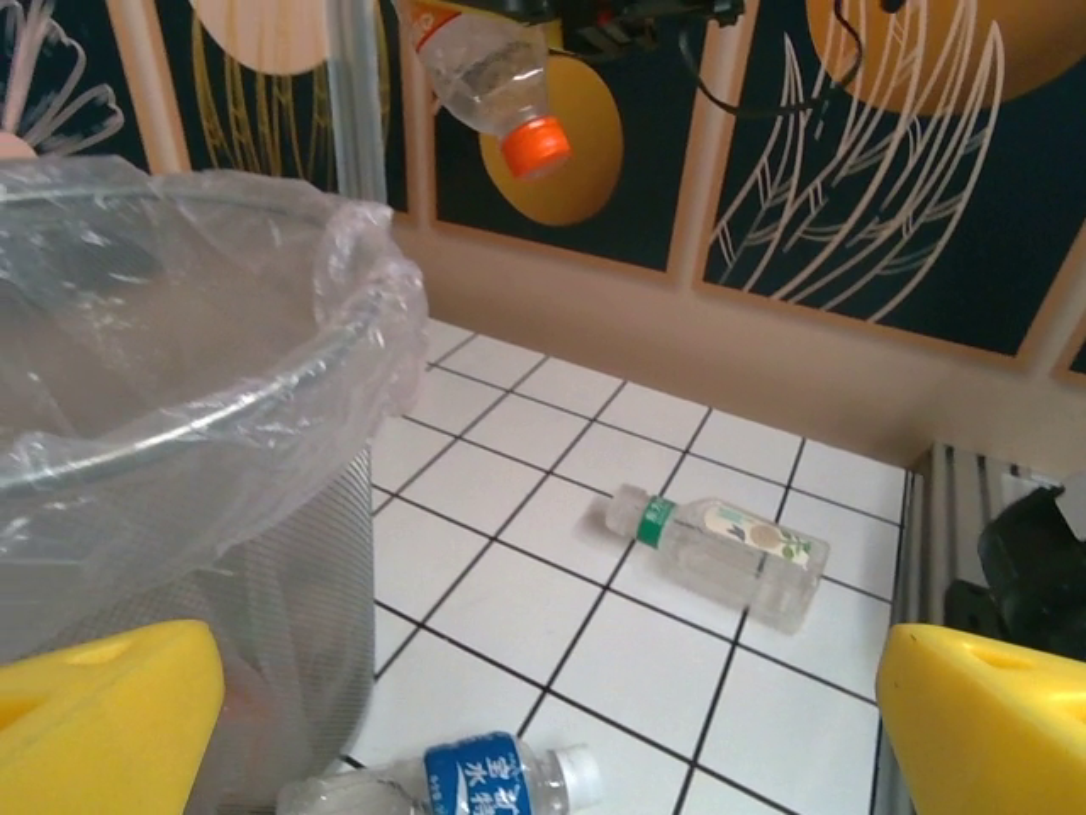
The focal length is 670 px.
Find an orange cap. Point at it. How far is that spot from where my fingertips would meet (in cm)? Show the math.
Where the fingertips would meet: pixel (549, 655), depth ≈ 9.4 cm
Orange cap: pixel (533, 151), depth ≈ 31.1 cm
Ahead = object depth − fingertip depth = 31.1 − 9.4 = 21.7 cm
Right of the fingertips ≈ -0.4 cm
Down from the fingertips ≈ -15.4 cm
Distance = √(ahead² + right² + down²) = √(21.7² + (-0.4)² + (-15.4)²) = 26.6 cm
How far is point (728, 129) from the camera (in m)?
0.657
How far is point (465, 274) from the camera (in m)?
0.877
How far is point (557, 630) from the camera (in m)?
0.477
